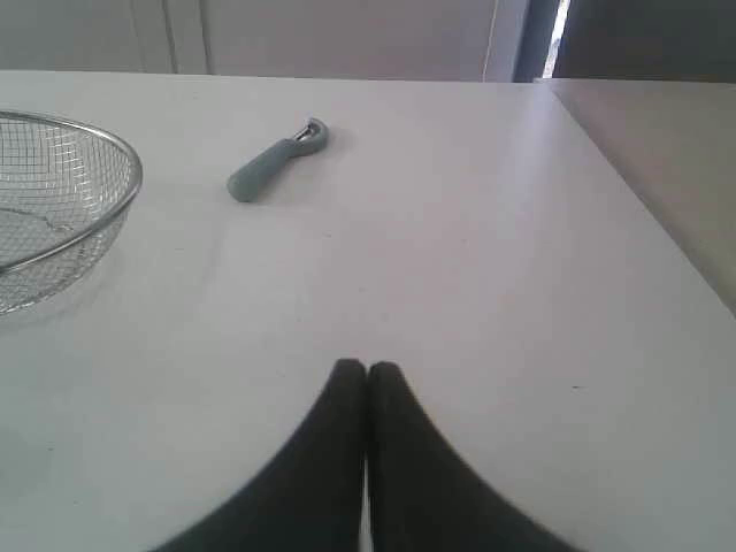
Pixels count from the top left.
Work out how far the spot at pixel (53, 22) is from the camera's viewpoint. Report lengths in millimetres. Approximately 909mm.
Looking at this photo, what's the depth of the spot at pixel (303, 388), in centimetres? I'd say 32.0cm.
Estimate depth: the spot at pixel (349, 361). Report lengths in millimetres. 104mm.
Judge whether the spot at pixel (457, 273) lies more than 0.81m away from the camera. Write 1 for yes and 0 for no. 0
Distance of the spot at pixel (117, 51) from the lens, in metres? It's roughly 0.934m from the lens.
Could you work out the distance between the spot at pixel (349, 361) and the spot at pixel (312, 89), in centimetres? I'd say 61.2cm.
